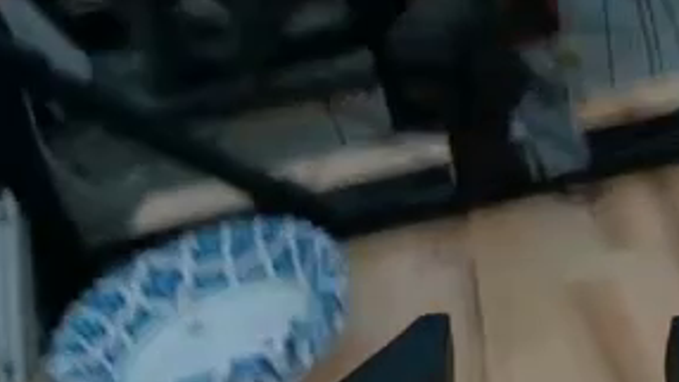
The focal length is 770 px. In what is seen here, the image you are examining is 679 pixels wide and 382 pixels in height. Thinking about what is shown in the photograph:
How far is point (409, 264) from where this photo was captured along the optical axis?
578 mm

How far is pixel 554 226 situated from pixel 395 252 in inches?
4.91

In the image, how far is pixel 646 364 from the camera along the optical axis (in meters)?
0.406

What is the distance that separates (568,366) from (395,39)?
10.86 inches

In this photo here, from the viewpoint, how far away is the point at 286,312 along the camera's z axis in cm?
53.8

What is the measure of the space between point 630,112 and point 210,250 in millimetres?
376

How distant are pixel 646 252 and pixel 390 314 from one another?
181mm

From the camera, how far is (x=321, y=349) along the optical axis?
1.542 ft

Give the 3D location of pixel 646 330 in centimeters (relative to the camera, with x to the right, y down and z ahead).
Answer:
(18.1, 8.3, 42.9)

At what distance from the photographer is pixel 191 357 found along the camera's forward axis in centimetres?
53.2

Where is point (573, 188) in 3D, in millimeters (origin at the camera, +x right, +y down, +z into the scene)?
(189, -2, 601)

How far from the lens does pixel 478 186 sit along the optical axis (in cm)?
62.1

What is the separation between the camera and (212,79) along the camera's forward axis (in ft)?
1.301

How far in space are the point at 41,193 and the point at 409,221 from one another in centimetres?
28.9

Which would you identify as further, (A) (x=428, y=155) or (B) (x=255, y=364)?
(A) (x=428, y=155)

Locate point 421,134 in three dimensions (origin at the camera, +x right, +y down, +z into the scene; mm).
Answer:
(83, -57, 767)

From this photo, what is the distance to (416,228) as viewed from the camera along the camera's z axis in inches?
24.50

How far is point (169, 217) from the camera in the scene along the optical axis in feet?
2.410

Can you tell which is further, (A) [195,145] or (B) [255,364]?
(A) [195,145]
